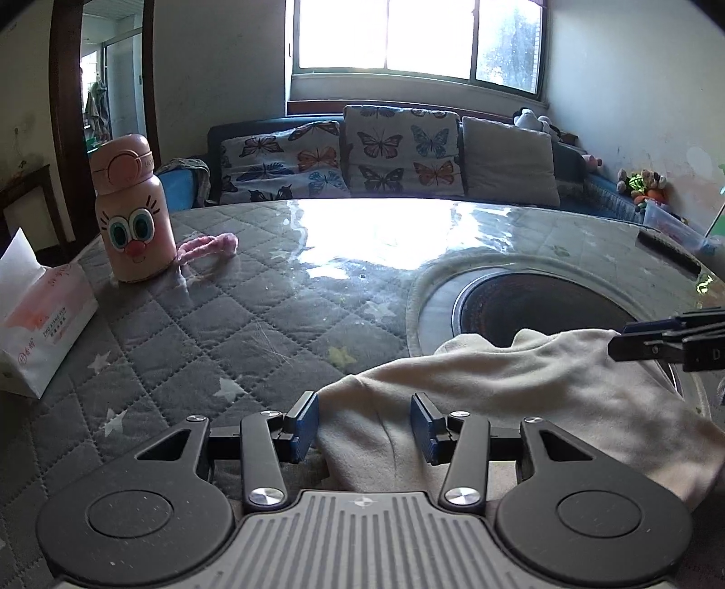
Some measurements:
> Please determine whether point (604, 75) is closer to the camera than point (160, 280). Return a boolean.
False
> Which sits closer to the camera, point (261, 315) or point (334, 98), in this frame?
Point (261, 315).
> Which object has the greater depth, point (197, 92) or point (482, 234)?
Point (197, 92).
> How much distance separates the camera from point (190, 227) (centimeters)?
40.6 cm.
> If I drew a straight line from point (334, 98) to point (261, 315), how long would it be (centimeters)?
230.6 cm.
